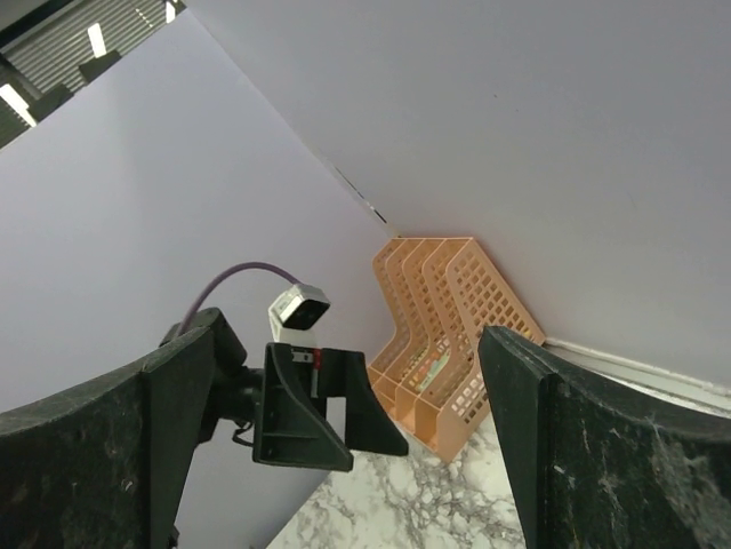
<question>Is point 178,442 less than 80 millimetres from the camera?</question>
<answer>no</answer>
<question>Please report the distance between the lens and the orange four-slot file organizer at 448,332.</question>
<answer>894 millimetres</answer>
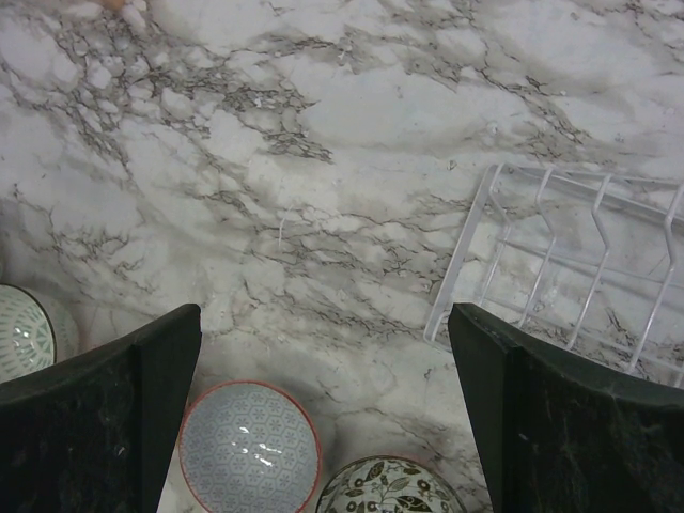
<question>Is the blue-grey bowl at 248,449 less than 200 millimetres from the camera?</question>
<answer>no</answer>
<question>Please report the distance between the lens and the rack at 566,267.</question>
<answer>337 millimetres</answer>
